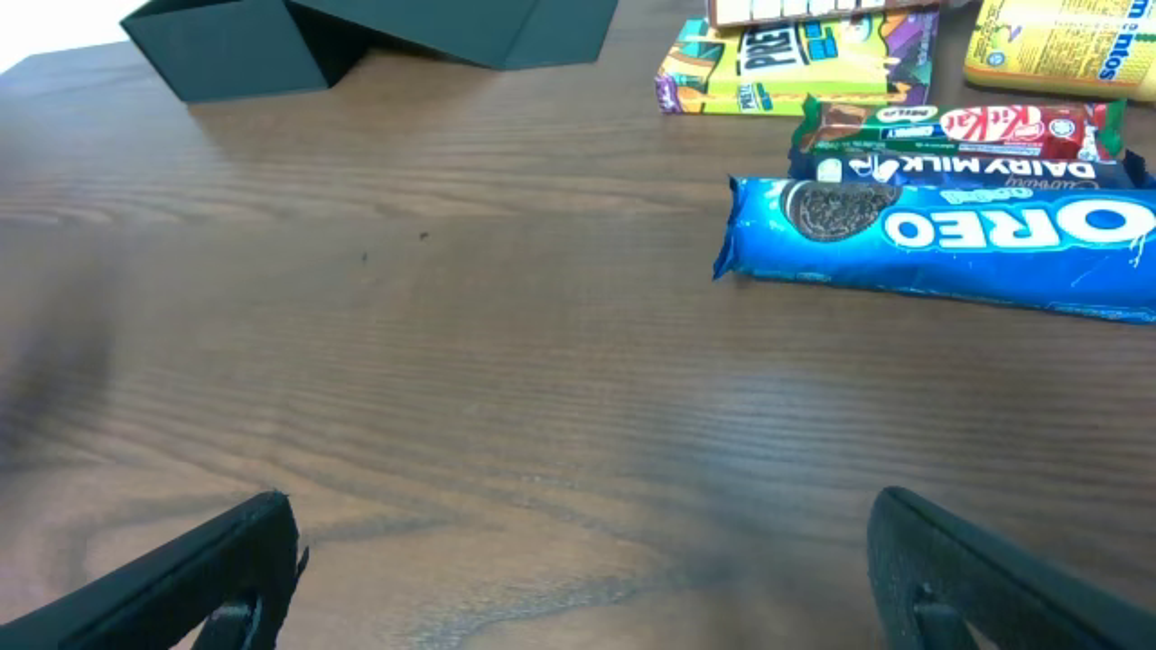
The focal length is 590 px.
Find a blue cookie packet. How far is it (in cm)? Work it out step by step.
Position in the image: (1025, 246)
Opposite edges: (934, 294), (937, 188)
Size in the image = √((937 − 934)² + (294 − 188)²) = 106 px
Physical size ≈ 4.2 cm
Distance = focal length × physical size ÷ size in the image = 590 × 4.2 ÷ 106 = 23.4 cm
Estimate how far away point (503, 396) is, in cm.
26.5
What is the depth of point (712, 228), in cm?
30.0
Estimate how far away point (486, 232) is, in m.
0.340
